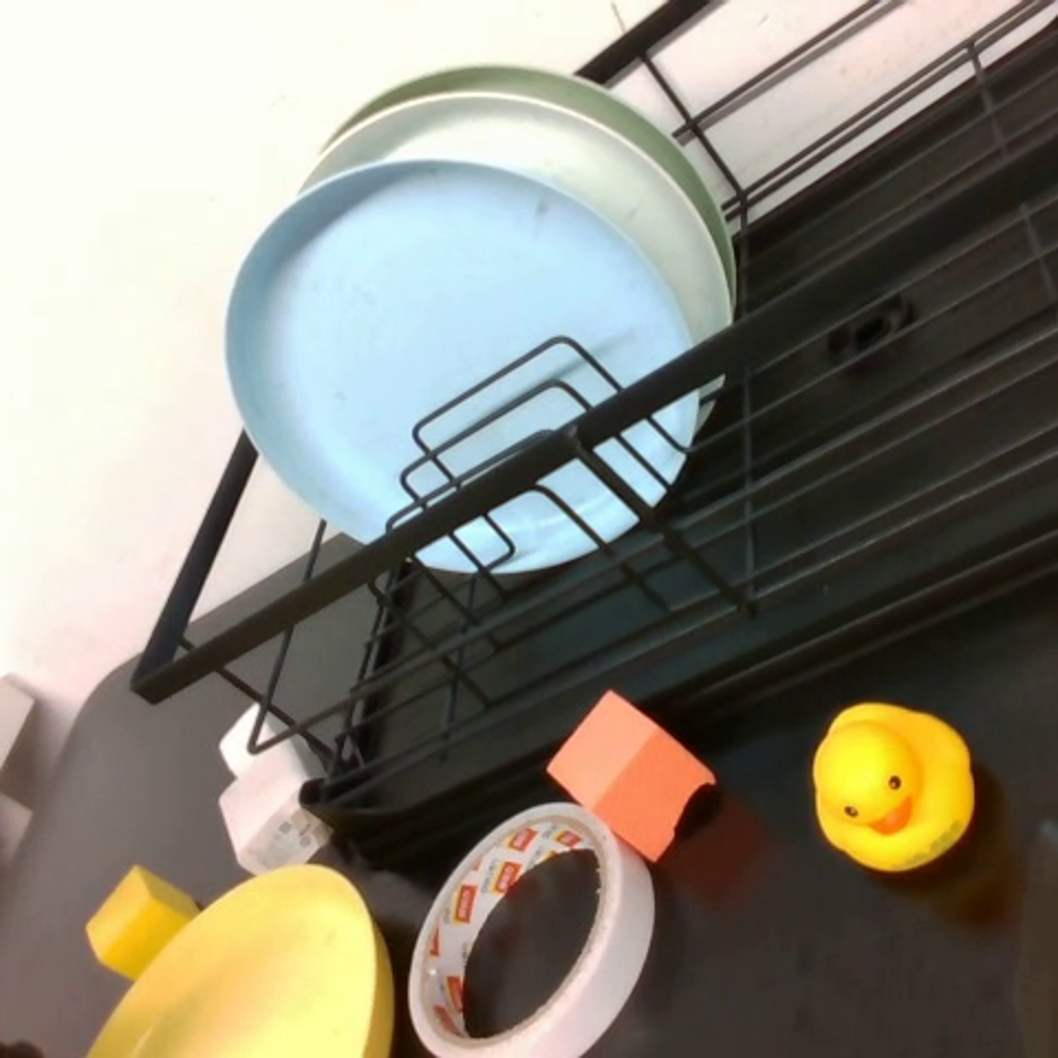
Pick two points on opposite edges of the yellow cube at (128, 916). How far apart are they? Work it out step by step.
Real size ≈ 3.4 cm
Endpoints: (106, 900), (163, 944)
Size in pixels = √((163 − 106)² + (944 − 900)²) = 72 px
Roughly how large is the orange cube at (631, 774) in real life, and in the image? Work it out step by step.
Real size ≈ 4.5 cm
Endpoints: (578, 730), (679, 815)
Size in pixels = √((679 − 578)² + (815 − 730)²) = 132 px
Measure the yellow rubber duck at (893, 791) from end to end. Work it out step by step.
Real size ≈ 4.7 cm
Endpoints: (893, 706), (893, 869)
Size in pixels = 869 − 706 = 163 px
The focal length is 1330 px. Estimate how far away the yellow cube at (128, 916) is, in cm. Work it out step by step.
Distance from the camera = focal length × real size ÷ size in pixels = 1330 × 3.4 ÷ 72 = 62.8 cm
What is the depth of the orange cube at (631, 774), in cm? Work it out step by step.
Distance from the camera = focal length × real size ÷ size in pixels = 1330 × 4.5 ÷ 132 = 45.3 cm
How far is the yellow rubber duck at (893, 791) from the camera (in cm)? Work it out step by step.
Distance from the camera = focal length × real size ÷ size in pixels = 1330 × 4.7 ÷ 163 = 38.3 cm
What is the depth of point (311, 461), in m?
0.574
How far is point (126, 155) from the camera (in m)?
0.693
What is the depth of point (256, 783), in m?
0.604
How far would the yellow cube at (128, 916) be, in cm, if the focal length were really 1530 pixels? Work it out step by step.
Distance from the camera = focal length × real size ÷ size in pixels = 1530 × 3.4 ÷ 72 = 72.2 cm
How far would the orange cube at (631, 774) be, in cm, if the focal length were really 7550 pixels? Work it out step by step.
Distance from the camera = focal length × real size ÷ size in pixels = 7550 × 4.5 ÷ 132 = 257.4 cm
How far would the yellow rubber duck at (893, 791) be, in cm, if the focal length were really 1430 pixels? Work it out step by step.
Distance from the camera = focal length × real size ÷ size in pixels = 1430 × 4.7 ÷ 163 = 41.2 cm
